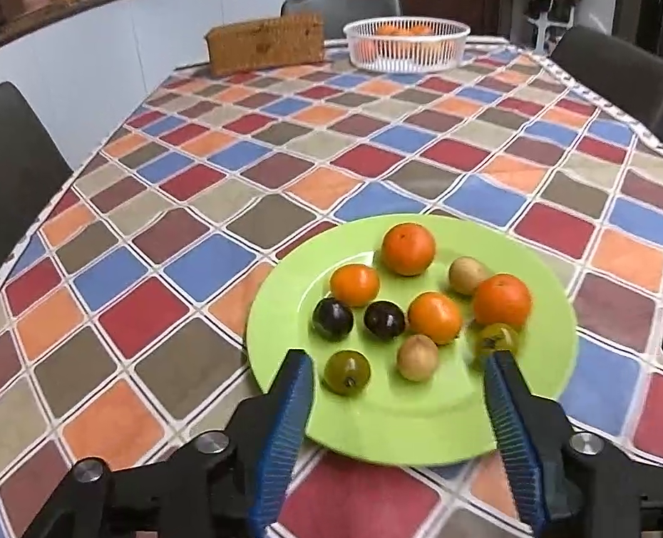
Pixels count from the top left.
Q1. Which one is deeper in the image, the surface at x=457, y=37 or the surface at x=185, y=194? Tell me briefly.
A1. The surface at x=457, y=37, by depth.

Q2. Tell me the distance between the surface at x=457, y=37 and the surface at x=331, y=268. Tell me briefly.
A2. About 61.5 cm.

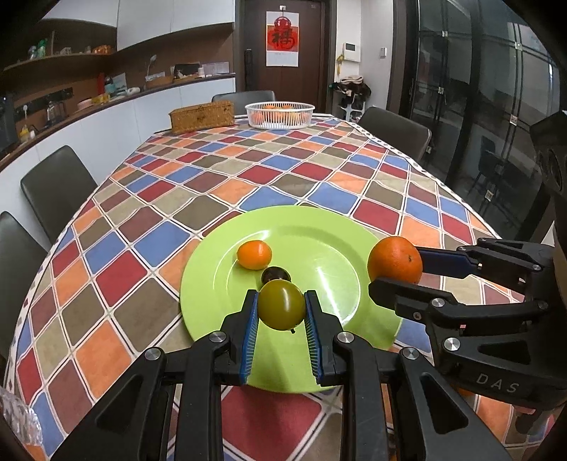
Q3. Which one is deeper in the image, the surface at x=286, y=117 or the surface at x=224, y=295? Tell me briefly.
A3. The surface at x=286, y=117, by depth.

Q4. Tell me the distance between the surface at x=138, y=237 and the surface at x=284, y=252. Tell me briefly.
A4. About 21.7 cm.

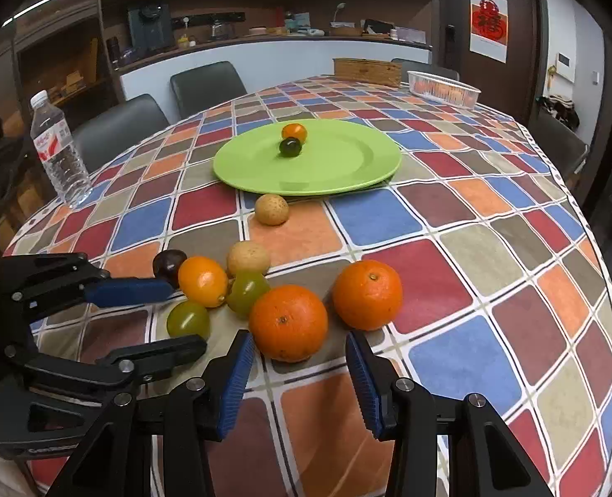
Q5. Which one is deeper in the image, the surface at x=509, y=236 or the surface at x=98, y=189? Tell me briefly.
A5. The surface at x=98, y=189, by depth.

Q6. Tell me the distance between the surface at x=509, y=236 and the surface at x=98, y=189. Tell me briefly.
A6. About 58.6 cm.

